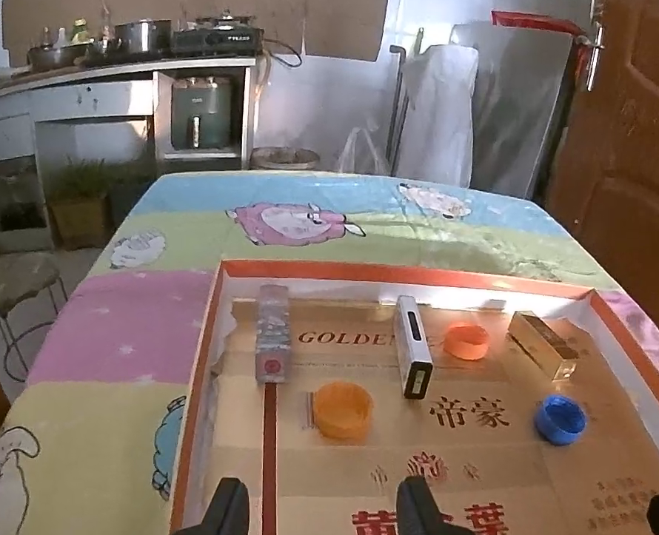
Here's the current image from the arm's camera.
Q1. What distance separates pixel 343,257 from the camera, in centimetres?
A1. Close to 39.6 cm.

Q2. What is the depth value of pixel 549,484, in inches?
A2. Approximately 7.9 in.

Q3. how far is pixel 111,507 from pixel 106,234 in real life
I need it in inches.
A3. It's about 69.0 in.

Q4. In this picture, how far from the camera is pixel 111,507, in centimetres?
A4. Roughly 16.7 cm from the viewpoint.

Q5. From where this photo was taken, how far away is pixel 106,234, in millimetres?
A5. 1704 mm or so.

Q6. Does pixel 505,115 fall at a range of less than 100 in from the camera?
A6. Yep.

